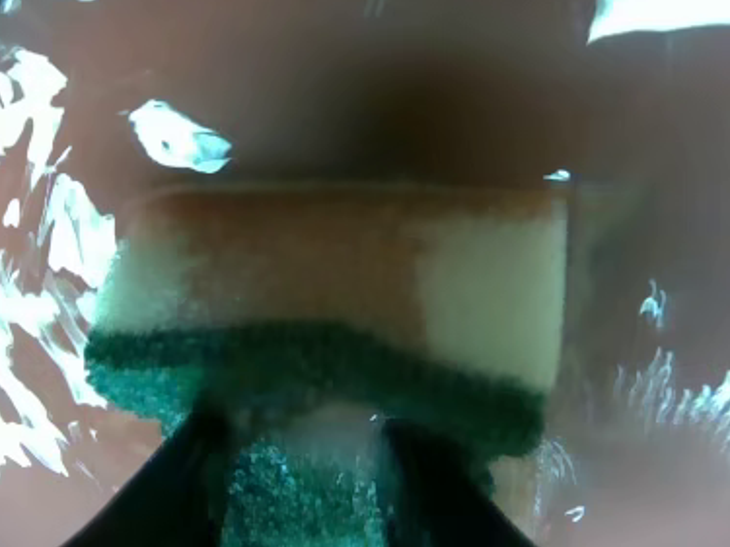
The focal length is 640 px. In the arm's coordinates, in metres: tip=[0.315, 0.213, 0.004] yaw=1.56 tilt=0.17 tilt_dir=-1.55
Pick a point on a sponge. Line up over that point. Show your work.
Sponge: pixel (331, 320)
Spot straight below the gripper: (297, 437)
Gap right in the image ≈ 0.006 m
Gap up in the image ≈ 0.026 m
Image right, in the arm's axes = (cos(yaw), sin(yaw)) = (cos(1.56), sin(1.56)) = (0.011, 1.000)
Image up, in the arm's axes = (-sin(yaw), cos(yaw)) = (-1.000, 0.011)
Move = gap right · image right + gap up · image up = 0.006 · (0.011, 1.000) + 0.026 · (-1.000, 0.011) = (-0.026, 0.006) m
Goal = tip + move = (0.315, 0.213) + (-0.026, 0.006) = (0.289, 0.219) m
Distance to move = √((-0.026)² + 0.006²) = 0.027 m
Lined up already (within 0.02 m)? 0.027 ≥ 0.02, so no
